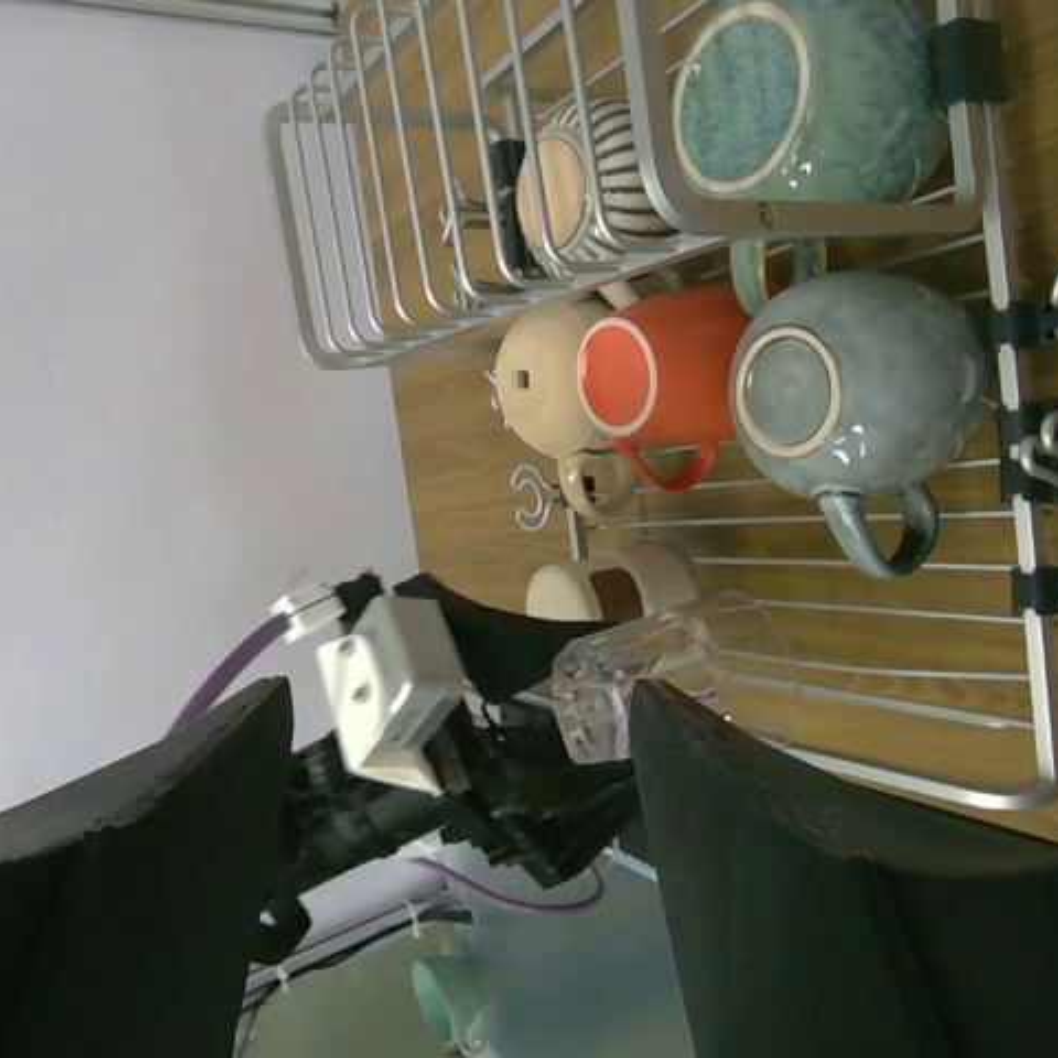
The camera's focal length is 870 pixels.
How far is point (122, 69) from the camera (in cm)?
81.8
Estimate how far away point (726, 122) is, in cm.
34.8
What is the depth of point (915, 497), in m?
0.370
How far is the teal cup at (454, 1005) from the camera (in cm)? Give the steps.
Actual size ≈ 7.7 cm
Opposite edges: (419, 1005), (483, 1005)
Size in the image = 483 - 419 = 64 px
Depth = focal length * actual size / size in the image = 870 * 7.7 / 64 = 104.7 cm
